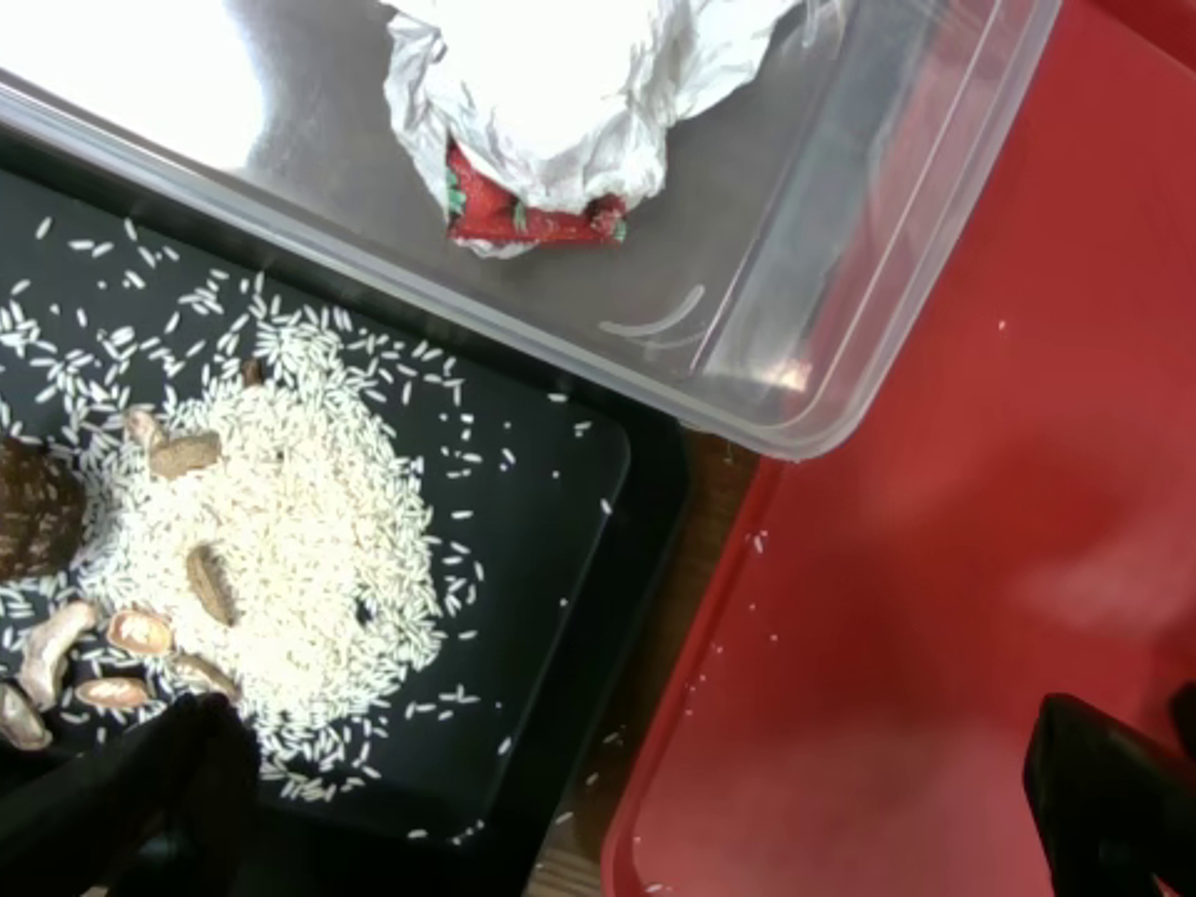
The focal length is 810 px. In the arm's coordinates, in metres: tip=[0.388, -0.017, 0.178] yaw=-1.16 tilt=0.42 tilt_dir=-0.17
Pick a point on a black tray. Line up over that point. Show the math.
Black tray: at (591, 499)
Spot straight below the gripper: (508, 488)
Gap right in the picture ≈ 0.028 m
Gap up in the picture ≈ -0.005 m
Picture right, in the arm's axes = (cos(yaw), sin(yaw)) = (cos(-1.16), sin(-1.16)) = (0.399, -0.917)
Picture up, in the arm's axes = (-sin(yaw), cos(yaw)) = (0.917, 0.399)
Move = gap right × picture right + gap up × picture up = 0.028 × (0.399, -0.917) + (-0.005) × (0.917, 0.399) = (0.007, -0.028) m
New position = tip + move = (0.388, -0.017) + (0.007, -0.028) = (0.395, -0.045) m
Length of the move = √(0.007² + (-0.028)²) = 0.029 m
Already lined up (within 0.02 m)? 0.029 ≥ 0.02, so no
